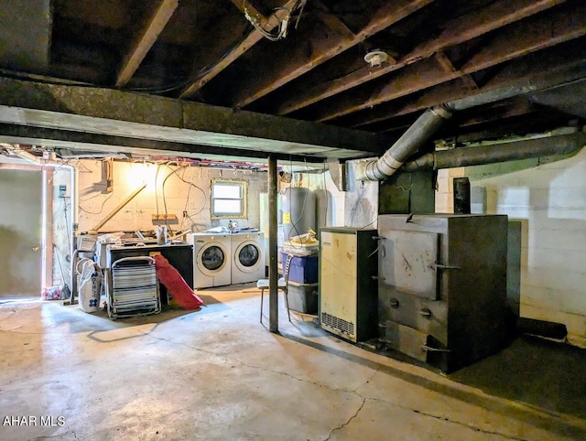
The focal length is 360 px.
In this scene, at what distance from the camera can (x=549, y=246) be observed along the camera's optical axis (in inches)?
140

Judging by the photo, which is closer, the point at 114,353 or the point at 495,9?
the point at 495,9

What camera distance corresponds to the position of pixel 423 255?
2.99m

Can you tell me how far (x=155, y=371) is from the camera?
2.95 meters

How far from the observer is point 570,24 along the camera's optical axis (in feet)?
5.42

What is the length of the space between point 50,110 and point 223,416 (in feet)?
7.06

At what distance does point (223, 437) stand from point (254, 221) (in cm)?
521

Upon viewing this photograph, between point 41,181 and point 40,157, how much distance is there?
0.86 metres

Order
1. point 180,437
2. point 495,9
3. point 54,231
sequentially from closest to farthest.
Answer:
point 495,9, point 180,437, point 54,231

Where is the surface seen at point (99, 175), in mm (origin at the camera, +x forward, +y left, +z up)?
(5531, 2971, 695)

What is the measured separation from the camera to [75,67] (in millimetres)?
2160

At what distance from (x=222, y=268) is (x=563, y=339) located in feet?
15.0

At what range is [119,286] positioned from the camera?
442 cm

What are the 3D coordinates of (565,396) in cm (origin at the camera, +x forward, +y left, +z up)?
(255, -193, -125)

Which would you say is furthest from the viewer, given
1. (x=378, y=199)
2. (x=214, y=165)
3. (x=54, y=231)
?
(x=214, y=165)

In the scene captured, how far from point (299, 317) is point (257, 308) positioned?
2.10ft

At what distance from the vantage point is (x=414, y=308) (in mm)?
3090

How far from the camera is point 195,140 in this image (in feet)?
10.3

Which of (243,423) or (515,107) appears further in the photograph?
(515,107)

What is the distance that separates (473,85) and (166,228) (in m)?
4.76

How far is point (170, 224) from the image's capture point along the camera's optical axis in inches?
244

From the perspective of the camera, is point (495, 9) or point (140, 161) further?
point (140, 161)

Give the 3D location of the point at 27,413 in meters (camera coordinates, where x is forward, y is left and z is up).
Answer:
(2.35, 1.74, -1.26)
